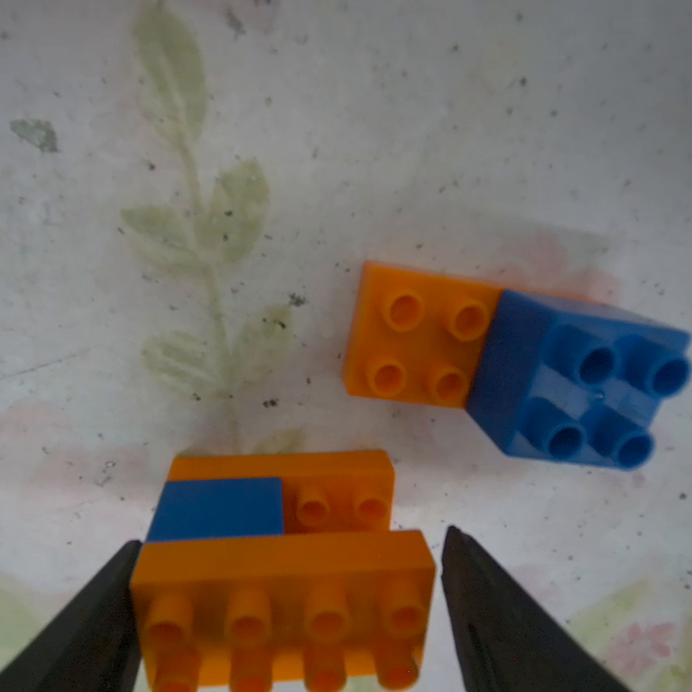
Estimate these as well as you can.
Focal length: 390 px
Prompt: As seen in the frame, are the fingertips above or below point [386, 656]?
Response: above

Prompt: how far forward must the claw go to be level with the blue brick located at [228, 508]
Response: 0.6 centimetres

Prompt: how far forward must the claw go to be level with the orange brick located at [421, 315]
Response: 2.0 centimetres

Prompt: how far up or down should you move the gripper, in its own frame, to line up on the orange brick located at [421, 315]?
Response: 5.2 centimetres up

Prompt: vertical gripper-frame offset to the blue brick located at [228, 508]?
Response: 0.9 centimetres up

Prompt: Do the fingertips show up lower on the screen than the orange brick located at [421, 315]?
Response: yes

